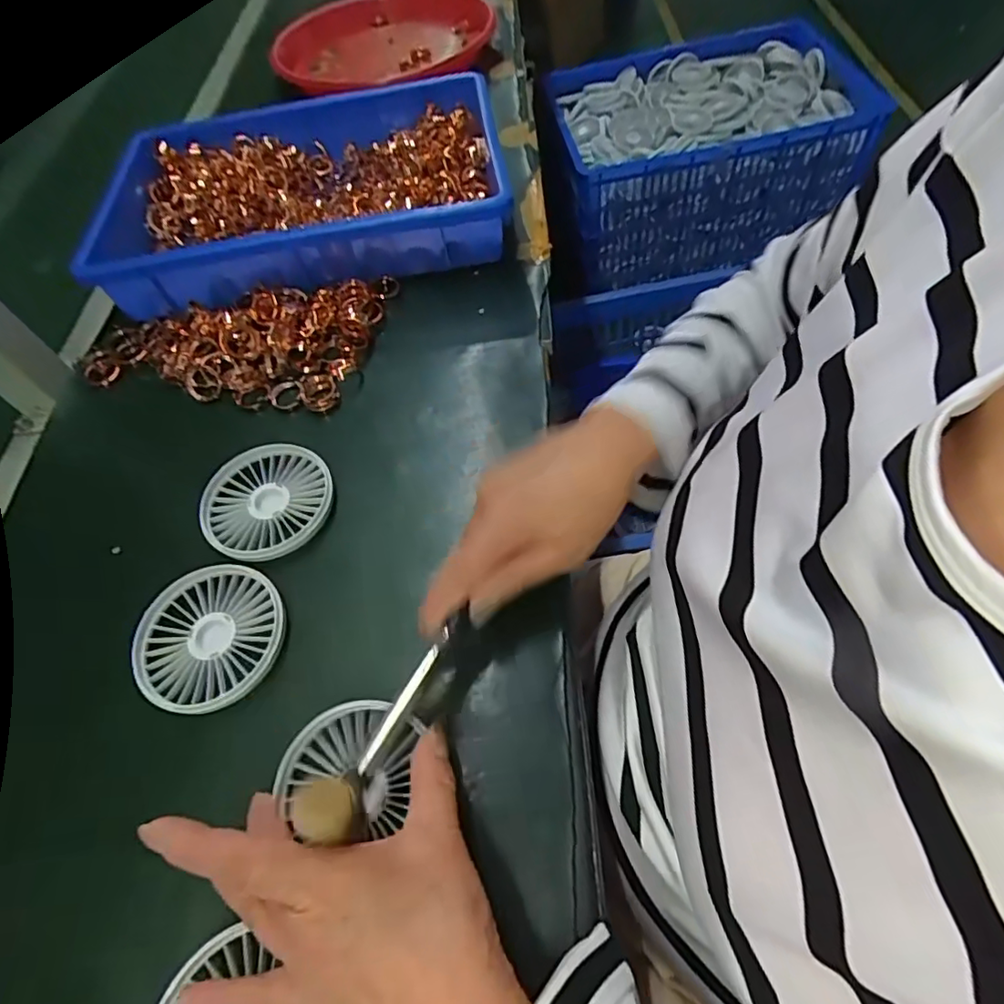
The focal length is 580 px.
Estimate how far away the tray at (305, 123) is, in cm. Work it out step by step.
Edge pixels: (71, 260), (511, 186)
Physical size ≈ 41.3 cm
Size in the image = √((511 - 71)² + (260 - 186)²) = 446 px
Depth = focal length × physical size / size in the image = 580 × 41.3 / 446 = 53.7 cm
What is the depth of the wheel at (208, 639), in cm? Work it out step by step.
Edge pixels: (132, 638), (285, 638)
Physical size ≈ 9.2 cm
Size in the image = 285 - 132 = 153 px
Depth = focal length × physical size / size in the image = 580 × 9.2 / 153 = 34.9 cm
